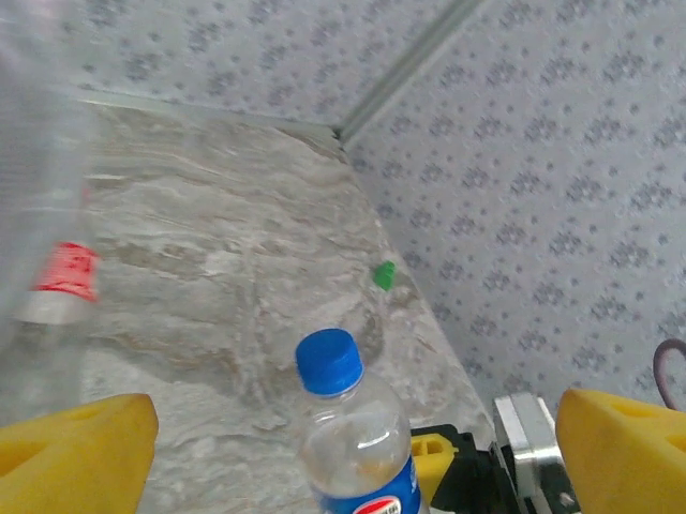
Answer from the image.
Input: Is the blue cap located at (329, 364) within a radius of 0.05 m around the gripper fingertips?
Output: No.
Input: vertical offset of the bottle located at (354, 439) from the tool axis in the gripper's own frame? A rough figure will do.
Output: Down by 4 in.
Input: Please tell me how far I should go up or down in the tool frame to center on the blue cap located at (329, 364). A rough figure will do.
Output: Down by 2 in.
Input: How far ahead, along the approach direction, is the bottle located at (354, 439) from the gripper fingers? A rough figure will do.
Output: About 3 in.
